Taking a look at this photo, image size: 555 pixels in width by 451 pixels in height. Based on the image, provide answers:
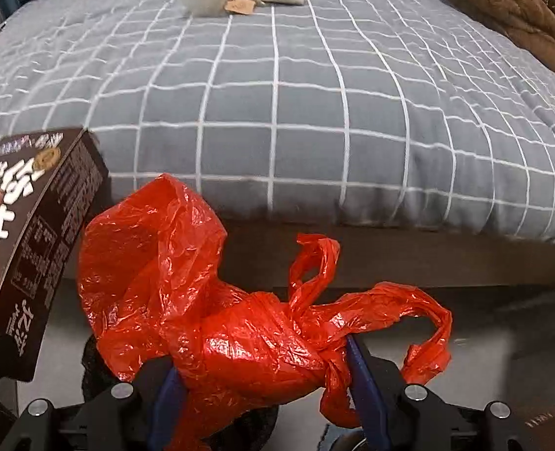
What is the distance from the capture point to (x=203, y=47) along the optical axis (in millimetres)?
242

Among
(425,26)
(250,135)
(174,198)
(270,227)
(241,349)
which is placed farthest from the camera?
(425,26)

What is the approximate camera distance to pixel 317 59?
228mm

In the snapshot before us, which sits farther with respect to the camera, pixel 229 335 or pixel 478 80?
pixel 478 80

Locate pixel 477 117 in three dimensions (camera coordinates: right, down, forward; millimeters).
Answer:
(186, -107, 228)

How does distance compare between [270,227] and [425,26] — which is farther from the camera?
[425,26]

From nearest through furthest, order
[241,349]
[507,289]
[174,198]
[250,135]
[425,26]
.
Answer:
1. [241,349]
2. [174,198]
3. [250,135]
4. [425,26]
5. [507,289]

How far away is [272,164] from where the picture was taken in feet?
0.65

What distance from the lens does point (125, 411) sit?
0.193ft

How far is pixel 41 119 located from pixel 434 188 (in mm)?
330

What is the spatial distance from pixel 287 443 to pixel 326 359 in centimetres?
55.9

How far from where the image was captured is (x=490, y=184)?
0.21 meters

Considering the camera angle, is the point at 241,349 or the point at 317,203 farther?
the point at 317,203

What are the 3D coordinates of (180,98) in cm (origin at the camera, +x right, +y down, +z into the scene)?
(-6.9, -9.4, 19.9)

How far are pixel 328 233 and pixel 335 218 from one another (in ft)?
0.18

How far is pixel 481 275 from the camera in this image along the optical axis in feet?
1.25

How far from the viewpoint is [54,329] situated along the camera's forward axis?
1.877ft

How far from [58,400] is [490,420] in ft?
2.64

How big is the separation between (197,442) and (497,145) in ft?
1.01

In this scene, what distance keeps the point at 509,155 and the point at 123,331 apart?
1.039ft

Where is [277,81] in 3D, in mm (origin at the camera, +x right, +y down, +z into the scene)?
(0, -106, 204)

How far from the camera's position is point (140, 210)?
0.12 m

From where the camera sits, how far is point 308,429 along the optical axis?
513mm
